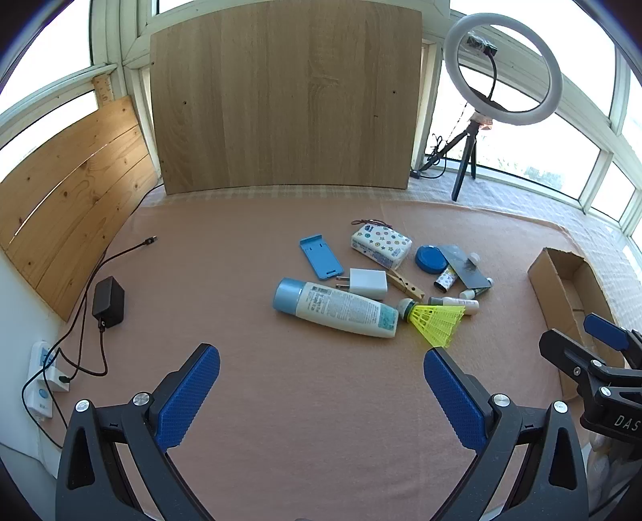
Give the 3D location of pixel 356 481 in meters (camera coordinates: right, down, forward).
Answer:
(0.032, 0.198, 0.172)

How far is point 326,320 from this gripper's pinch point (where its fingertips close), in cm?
13.9

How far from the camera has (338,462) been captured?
0.610ft

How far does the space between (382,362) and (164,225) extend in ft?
1.480

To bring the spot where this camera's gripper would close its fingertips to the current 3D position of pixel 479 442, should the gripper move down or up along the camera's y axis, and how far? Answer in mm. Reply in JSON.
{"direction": "down", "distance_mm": 19}

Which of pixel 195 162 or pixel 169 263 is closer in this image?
pixel 169 263

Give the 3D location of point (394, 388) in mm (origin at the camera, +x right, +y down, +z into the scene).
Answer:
(76, 123, 236)

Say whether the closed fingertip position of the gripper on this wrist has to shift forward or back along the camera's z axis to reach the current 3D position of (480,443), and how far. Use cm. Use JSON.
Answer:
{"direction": "back", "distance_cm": 7.9}

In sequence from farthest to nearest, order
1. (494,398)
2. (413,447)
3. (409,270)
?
(409,270) > (413,447) > (494,398)

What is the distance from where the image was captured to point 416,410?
21.8 centimetres

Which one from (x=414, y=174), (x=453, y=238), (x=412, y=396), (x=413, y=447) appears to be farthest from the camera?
(x=414, y=174)

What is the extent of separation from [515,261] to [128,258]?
71.7cm

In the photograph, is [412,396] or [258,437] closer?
[258,437]

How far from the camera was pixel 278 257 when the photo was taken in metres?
0.354

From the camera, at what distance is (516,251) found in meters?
0.379

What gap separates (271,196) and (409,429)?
44.2cm

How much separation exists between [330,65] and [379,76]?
3.66 inches

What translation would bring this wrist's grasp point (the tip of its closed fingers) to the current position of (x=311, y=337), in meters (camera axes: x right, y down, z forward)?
(-0.013, 0.038, 0.145)

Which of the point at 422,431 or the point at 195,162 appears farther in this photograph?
the point at 195,162

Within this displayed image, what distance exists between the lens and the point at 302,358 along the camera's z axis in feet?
0.850

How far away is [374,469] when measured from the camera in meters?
0.180

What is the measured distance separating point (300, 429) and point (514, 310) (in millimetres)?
343

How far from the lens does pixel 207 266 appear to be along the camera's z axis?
341 mm

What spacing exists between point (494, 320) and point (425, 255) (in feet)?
0.477

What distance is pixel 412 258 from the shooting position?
0.357 meters

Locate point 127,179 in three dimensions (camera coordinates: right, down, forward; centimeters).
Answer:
(-45.3, -21.9, 41.1)

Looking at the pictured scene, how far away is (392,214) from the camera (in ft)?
1.397
